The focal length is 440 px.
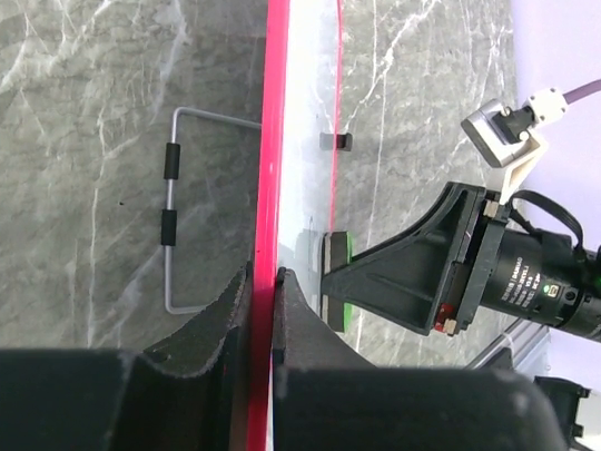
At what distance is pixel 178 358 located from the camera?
0.074 m

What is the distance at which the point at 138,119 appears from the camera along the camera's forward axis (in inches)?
11.76

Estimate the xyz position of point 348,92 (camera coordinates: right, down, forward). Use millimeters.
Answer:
(50, -136, 450)

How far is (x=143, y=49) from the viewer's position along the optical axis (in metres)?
0.300

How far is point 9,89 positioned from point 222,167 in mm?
151

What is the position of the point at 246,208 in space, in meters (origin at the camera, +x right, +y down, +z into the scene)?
(-0.045, -0.014, 0.363)

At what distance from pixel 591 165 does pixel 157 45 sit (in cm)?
73.4

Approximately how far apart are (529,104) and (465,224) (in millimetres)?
88

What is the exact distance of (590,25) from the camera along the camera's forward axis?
699mm

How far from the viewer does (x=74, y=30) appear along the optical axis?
0.882ft

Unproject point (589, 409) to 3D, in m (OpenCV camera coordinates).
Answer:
(0.345, 0.219, 0.528)

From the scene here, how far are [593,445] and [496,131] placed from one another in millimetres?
439

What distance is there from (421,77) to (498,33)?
252mm

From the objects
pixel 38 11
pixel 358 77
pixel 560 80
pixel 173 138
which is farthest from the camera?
pixel 560 80

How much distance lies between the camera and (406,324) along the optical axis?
0.959ft

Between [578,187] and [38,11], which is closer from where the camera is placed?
[38,11]

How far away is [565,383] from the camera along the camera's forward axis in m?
0.564

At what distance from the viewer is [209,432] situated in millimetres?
57

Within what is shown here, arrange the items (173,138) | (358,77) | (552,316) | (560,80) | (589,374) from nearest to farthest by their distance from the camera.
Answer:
(552,316) → (173,138) → (358,77) → (560,80) → (589,374)

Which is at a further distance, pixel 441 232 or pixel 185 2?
pixel 185 2

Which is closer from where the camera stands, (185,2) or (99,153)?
(99,153)

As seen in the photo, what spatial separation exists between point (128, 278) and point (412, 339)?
367 millimetres

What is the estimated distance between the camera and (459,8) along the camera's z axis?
60.5 cm
